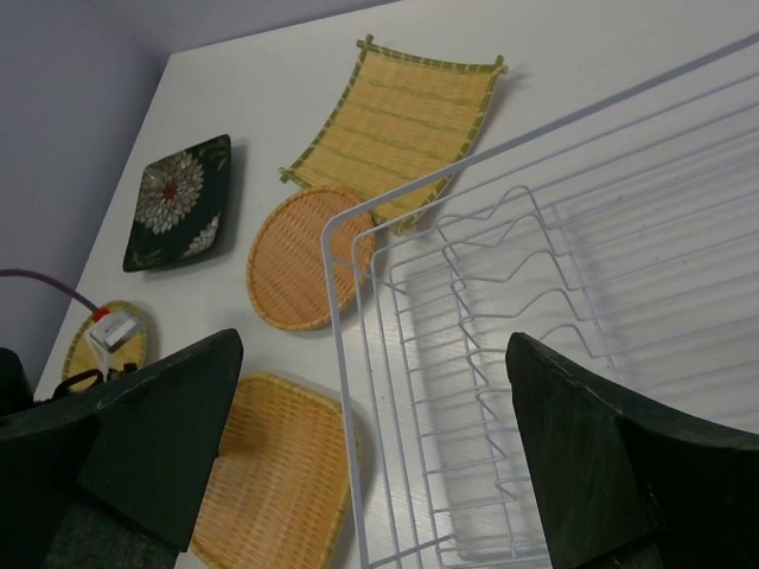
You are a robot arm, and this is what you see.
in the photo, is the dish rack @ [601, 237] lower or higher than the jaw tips higher
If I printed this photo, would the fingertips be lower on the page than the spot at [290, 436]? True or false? false
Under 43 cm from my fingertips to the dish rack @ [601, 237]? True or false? true
